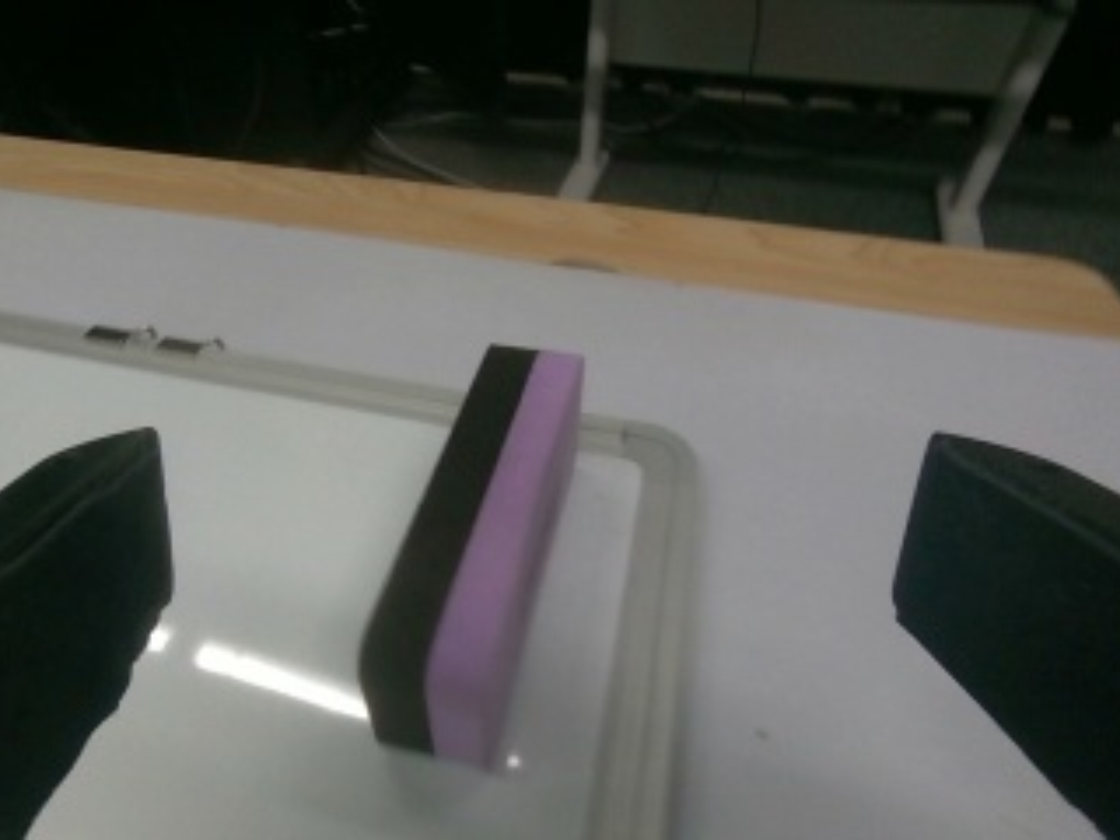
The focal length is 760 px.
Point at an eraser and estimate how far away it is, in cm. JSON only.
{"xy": [446, 628], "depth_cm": 15.7}
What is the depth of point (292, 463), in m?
0.260
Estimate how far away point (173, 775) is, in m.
0.188
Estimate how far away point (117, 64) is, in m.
1.480
